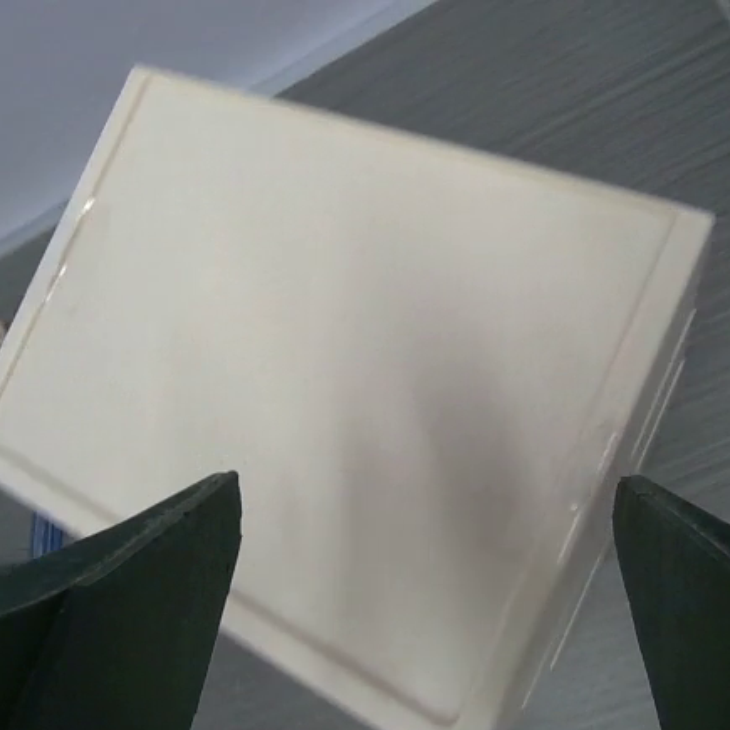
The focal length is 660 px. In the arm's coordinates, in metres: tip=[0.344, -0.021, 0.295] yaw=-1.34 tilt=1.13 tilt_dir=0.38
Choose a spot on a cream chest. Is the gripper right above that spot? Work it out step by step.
Cream chest: at (343, 371)
Going straight down, the gripper lands at: (472, 506)
Error right in the image ≈ -0.041 m
Error up in the image ≈ 0.044 m
Image right, in the arm's axes = (cos(yaw), sin(yaw)) = (cos(-1.34), sin(-1.34)) = (0.229, -0.973)
Image up, in the arm's axes = (-sin(yaw), cos(yaw)) = (0.973, 0.229)
Move = error right · image right + error up · image up = -0.041 · (0.229, -0.973) + 0.044 · (0.973, 0.229) = (0.033, 0.050) m
New position = tip + move = (0.344, -0.021) + (0.033, 0.050) = (0.377, 0.029) m
Length of the move = √(0.033² + 0.050²) = 0.060 m
Lined up (within 0.02 m)? 0.060 ≥ 0.02, so no
